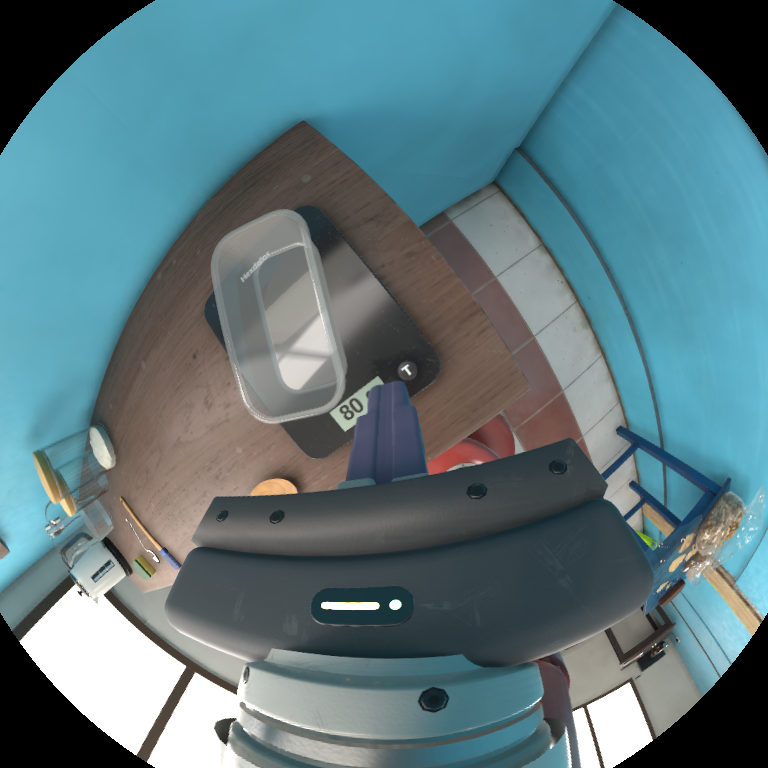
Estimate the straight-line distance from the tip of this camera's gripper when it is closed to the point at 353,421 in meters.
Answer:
0.113

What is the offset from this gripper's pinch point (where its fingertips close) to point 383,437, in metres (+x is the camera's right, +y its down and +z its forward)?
(-0.004, 0.013, -0.048)

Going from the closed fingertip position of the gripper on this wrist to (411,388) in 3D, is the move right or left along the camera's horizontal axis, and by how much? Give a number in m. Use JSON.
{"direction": "right", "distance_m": 0.021}

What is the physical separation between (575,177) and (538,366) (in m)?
0.768

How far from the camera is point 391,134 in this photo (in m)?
0.325

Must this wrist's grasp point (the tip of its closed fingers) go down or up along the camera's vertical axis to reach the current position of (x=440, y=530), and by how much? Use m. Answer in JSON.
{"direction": "down", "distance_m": 0.022}

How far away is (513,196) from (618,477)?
1604 millimetres

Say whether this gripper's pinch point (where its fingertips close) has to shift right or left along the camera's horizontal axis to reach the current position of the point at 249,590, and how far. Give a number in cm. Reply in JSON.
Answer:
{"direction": "left", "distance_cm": 3.2}

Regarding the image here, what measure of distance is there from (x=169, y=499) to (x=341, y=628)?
50.6 centimetres

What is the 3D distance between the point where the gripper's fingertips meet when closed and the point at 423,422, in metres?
0.128

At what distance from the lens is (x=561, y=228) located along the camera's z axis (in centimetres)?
73.1

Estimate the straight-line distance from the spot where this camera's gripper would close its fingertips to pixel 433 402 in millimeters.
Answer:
123

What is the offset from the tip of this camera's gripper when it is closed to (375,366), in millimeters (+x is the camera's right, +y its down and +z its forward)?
(-11, -24, 92)

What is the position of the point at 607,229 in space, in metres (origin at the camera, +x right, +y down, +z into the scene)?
(0.714, -0.494, 0.547)

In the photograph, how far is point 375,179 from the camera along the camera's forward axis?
0.451m

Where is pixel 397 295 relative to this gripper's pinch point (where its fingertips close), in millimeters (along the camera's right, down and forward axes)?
(9, -92, 94)

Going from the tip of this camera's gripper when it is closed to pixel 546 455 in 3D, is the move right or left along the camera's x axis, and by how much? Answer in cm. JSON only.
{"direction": "right", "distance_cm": 3.6}

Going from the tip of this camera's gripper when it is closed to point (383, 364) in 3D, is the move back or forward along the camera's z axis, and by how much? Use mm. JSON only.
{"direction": "forward", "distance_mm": 91}

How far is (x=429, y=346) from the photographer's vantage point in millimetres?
237

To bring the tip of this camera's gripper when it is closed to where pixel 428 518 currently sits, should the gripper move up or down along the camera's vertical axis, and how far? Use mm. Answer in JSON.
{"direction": "down", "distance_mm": 21}
